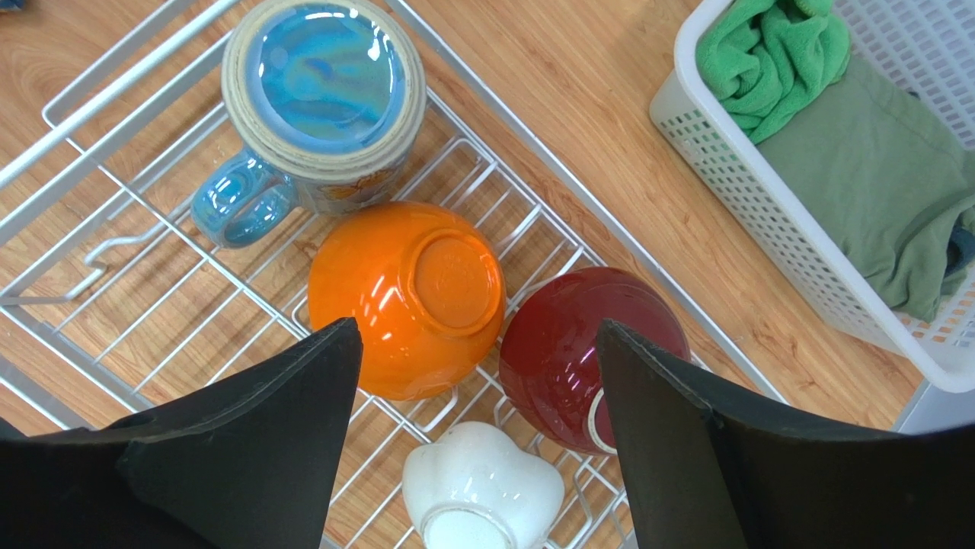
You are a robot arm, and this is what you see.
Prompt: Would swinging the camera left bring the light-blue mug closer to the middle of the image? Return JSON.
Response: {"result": "yes"}

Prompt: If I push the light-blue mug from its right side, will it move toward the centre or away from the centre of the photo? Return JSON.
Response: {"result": "away from the centre"}

